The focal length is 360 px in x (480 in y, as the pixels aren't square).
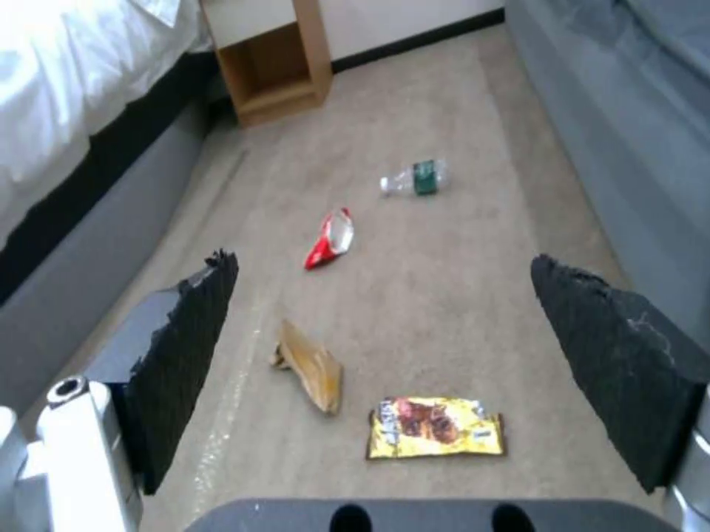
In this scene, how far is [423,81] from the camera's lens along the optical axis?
143.0 cm

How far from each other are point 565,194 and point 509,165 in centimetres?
16.0

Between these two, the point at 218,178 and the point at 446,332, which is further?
the point at 218,178

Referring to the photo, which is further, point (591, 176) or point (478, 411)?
point (591, 176)

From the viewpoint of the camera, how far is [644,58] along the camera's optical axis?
48.1cm

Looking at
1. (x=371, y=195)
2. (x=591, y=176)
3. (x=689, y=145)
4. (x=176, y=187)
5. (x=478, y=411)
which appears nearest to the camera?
(x=689, y=145)

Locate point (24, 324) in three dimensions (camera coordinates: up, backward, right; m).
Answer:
(-0.100, -0.806, -0.747)

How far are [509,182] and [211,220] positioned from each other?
2.942ft

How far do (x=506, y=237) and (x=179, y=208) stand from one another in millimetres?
1100

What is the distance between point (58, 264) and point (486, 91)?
1.298 metres

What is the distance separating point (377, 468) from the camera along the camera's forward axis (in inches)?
21.20

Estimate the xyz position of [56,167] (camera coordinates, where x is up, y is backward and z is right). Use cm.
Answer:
(17.7, -85.7, -71.8)

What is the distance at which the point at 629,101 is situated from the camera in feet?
1.715

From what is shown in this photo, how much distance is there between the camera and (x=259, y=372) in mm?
719

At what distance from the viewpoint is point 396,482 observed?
1.705 ft

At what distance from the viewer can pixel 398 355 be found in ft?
2.142

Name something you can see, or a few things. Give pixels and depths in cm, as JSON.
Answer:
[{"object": "red-and-white wrapper", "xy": [330, 239], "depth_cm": 86.6}, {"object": "gold-brown packet", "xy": [436, 427], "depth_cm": 54.3}]

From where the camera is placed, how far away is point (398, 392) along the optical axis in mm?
609
